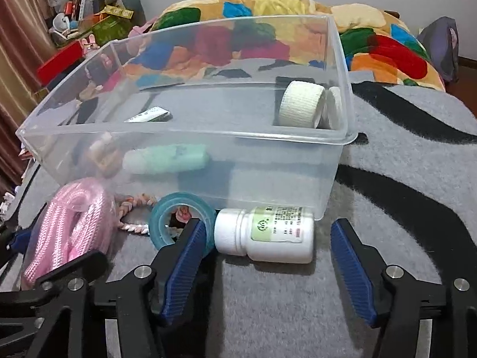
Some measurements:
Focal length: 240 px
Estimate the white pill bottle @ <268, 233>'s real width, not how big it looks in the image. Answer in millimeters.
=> Close to 27 mm.
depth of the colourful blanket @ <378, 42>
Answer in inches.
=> It's about 20.6 in away.
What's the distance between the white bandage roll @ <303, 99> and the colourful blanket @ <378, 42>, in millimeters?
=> It's about 519 mm.
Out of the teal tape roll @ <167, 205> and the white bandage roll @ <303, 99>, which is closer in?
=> It's the teal tape roll.
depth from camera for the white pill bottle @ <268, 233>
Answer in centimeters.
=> The camera is 11.1 cm from the white pill bottle @ <268, 233>.
